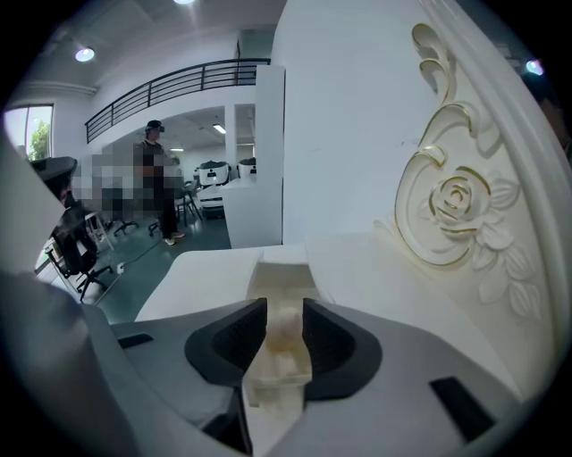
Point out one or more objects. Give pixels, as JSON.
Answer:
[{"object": "rose relief", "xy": [457, 205]}, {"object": "cream drawer knob", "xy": [286, 328]}]

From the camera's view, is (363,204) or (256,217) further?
(256,217)

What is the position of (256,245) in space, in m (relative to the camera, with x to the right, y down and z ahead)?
(-0.353, 0.204, 1.524)

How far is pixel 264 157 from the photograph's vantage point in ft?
3.699

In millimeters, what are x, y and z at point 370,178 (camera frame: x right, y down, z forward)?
(162, -97, 225)

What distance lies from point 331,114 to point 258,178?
975 millimetres

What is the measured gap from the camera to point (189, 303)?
7.18 inches

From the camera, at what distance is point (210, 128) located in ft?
11.325

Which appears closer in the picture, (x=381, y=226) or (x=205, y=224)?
(x=381, y=226)

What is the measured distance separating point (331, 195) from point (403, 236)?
0.269 metres

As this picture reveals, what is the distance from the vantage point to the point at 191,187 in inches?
86.99

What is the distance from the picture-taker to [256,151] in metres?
1.090

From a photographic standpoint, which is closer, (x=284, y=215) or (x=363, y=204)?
(x=363, y=204)

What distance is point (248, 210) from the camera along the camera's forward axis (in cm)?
132.4

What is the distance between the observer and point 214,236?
1991 millimetres

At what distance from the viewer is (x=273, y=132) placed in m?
1.039

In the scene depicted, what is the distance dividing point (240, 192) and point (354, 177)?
1.148 meters

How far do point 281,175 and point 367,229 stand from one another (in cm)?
112.4
